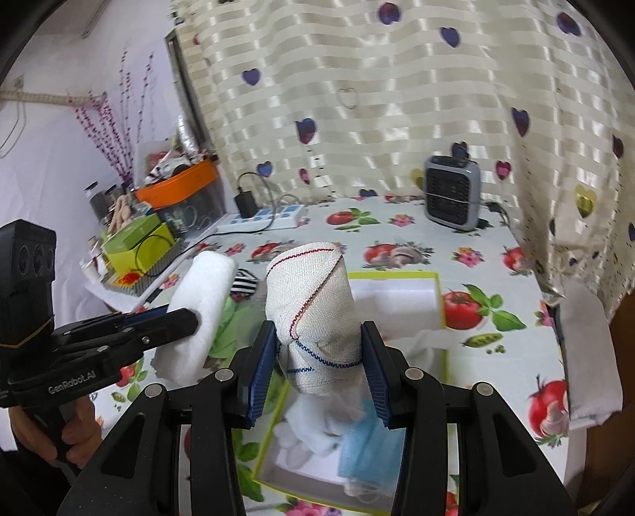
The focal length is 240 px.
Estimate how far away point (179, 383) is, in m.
0.138
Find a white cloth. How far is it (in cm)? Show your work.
Pixel: (309, 298)
Edges: (276, 331), (355, 309)
Size in pixels = sqrt((355 - 276)^2 + (331 - 309)^2) = 82 px
Actual size: about 4.0 cm
Distance from the camera = focal length * actual size / size in pixels = 240 * 4.0 / 82 = 11.7 cm
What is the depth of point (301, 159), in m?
0.599
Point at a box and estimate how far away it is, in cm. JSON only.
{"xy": [404, 301], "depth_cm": 30.9}
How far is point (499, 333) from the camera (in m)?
0.225
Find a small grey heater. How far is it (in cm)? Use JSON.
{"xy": [453, 180], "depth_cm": 36.0}
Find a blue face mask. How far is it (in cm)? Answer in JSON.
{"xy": [371, 452], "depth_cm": 14.4}
